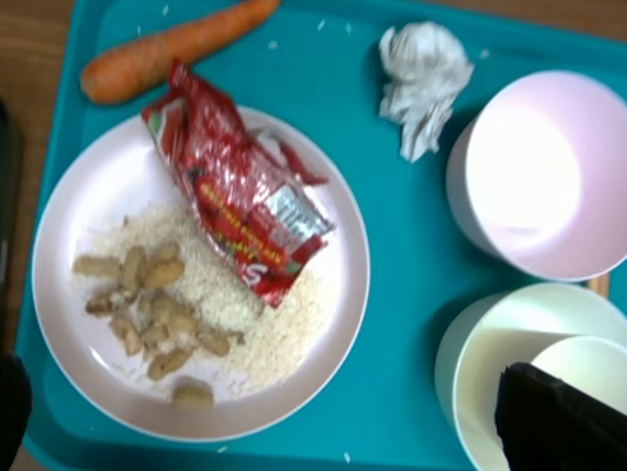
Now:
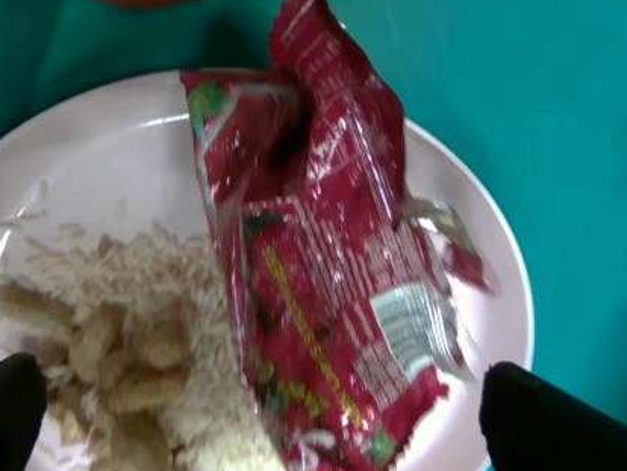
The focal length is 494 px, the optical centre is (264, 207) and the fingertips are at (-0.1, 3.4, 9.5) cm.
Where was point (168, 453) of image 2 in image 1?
[185, 310]
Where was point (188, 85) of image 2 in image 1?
[145, 117]
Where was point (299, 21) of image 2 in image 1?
[177, 74]
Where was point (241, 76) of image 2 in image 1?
[163, 101]
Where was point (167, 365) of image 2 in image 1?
[170, 257]
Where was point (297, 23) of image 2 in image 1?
[177, 75]
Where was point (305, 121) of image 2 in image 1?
[193, 113]
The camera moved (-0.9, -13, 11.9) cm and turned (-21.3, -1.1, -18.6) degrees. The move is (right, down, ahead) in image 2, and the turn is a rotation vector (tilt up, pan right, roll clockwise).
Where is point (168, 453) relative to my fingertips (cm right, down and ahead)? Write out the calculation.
Same point in image 1: (185, 310)
Lens distortion: small
Corrected for the turn = (185, 310) rotated by (21.3, 1.1, 18.6) degrees = (196, 98)
Shift in y = 98 - 453 = -355 px
Pixels from centre = 98 - 207 = -109 px
Depth = (focal length × move down - pixels from centre × move ahead) / shift = (494 × (-13) - (-109) × 11.9) / (-355) = (-6422 - (-1297.1)) / (-355) = -5124.9 / (-355) = 14.4 cm
Right of the camera = (x - centre x) × depth / focal length = (168 - 264) × 14.4 / 494 = -2.8 cm
Down from the camera = (y - centre y) × depth / focal length = (453 - 207) × 14.4 / 494 = 7.2 cm
From the fingertips = (right, down, depth) - fingertips = (-2.8, 7.2, 14.4) - (-0.1, 3.4, 9.5) = (-2.7, 3.8, 4.9) cm
Between the fingers? no
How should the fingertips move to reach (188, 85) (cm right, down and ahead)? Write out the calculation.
Same point in image 1: (145, 117)
Lens distortion: small
Corrected for the turn = (145, 117) rotated by (21.3, 1.1, 18.6) degrees = (209, -133)
Shift in y = -133 - 85 = -218 px
Pixels from centre = -133 - 207 = -340 px
Depth = (focal length × move down - pixels from centre × move ahead) / shift = (494 × (-13) - (-340) × 11.9) / (-218) = (-6422 - (-4046)) / (-218) = -2376 / (-218) = 10.9 cm
Right of the camera = (x - centre x) × depth / focal length = (188 - 264) × 10.9 / 494 = -1.7 cm
Down from the camera = (y - centre y) × depth / focal length = (85 - 207) × 10.9 / 494 = -2.7 cm
From the fingertips = (right, down, depth) - fingertips = (-1.7, -2.7, 10.9) - (-0.1, 3.4, 9.5) = (-1.6, -6.1, 1.4) cm
Between the fingers? no
